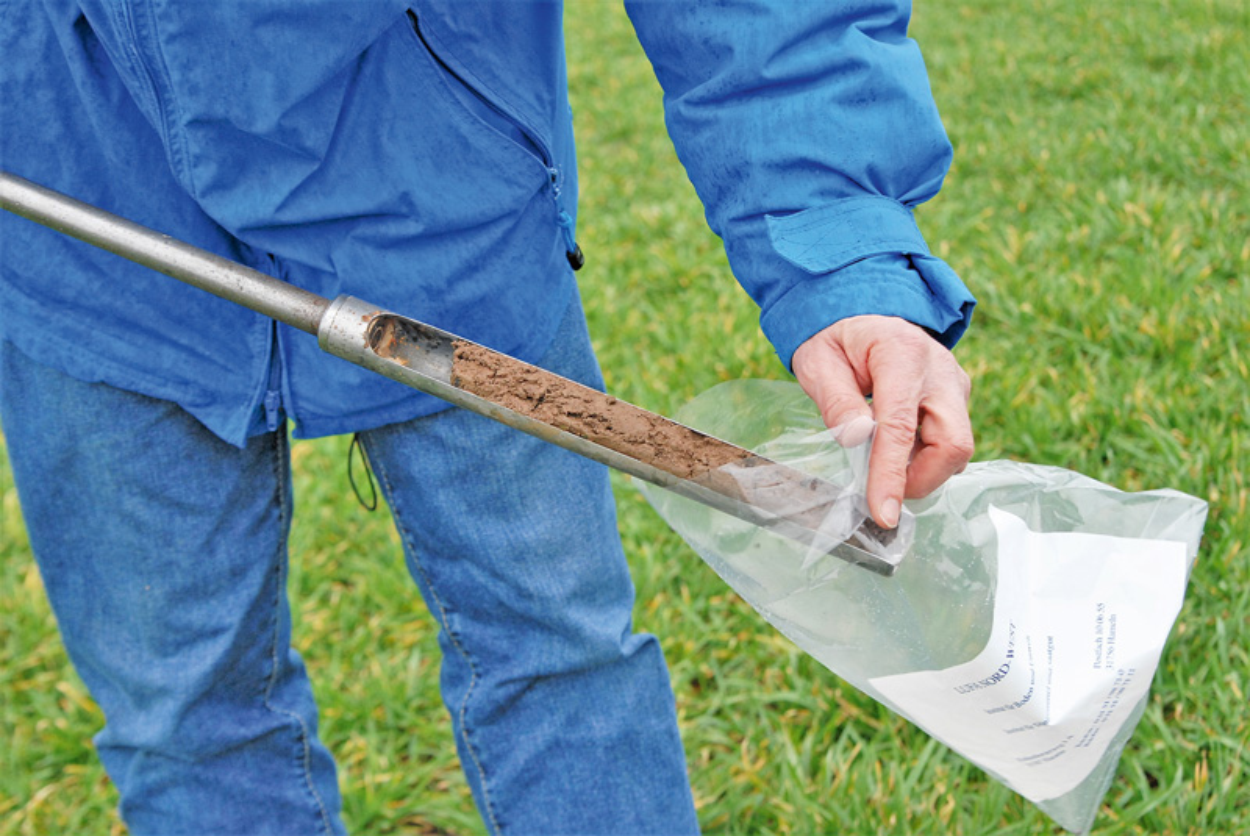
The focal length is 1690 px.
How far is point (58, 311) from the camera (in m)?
0.977
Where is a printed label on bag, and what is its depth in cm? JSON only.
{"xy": [1053, 657], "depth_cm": 91.8}
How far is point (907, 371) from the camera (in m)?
0.853
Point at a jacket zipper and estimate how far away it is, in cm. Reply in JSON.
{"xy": [533, 144], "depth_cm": 96.6}
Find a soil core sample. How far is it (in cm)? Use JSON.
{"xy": [589, 413], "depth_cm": 88.8}
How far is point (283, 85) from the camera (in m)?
0.880
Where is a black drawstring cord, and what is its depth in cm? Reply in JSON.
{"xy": [366, 472], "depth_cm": 134.3}
